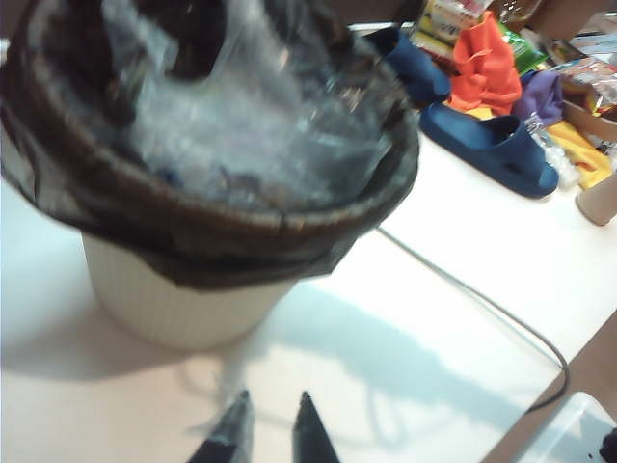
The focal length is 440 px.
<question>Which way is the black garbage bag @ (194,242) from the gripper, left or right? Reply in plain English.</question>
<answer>The black garbage bag @ (194,242) is positioned to the gripper's left.</answer>
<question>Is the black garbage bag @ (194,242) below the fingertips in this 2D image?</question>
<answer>No.</answer>
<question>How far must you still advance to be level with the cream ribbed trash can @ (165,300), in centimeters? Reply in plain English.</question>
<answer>The forward distance from the fingertips along the gripper's pointing direction to the cream ribbed trash can @ (165,300) is 19.4 centimeters.</answer>
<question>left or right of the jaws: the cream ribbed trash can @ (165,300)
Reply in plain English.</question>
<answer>The lateral correction needed for the cream ribbed trash can @ (165,300) is to the left.</answer>
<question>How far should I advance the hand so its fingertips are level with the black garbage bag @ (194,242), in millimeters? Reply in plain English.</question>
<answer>The forward distance from the fingertips along the gripper's pointing direction to the black garbage bag @ (194,242) is 126 millimeters.</answer>
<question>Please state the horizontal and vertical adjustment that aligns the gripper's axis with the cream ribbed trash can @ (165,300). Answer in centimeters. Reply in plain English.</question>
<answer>The alignment correction needed for the cream ribbed trash can @ (165,300) in the gripper frame is 10.5 centimeters left and 12.2 centimeters down.</answer>
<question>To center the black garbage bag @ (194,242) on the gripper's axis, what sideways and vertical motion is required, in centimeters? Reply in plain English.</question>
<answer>To line the gripper up with the black garbage bag @ (194,242) in its own frame, it should move 5.4 centimeters left and 3.2 centimeters down.</answer>
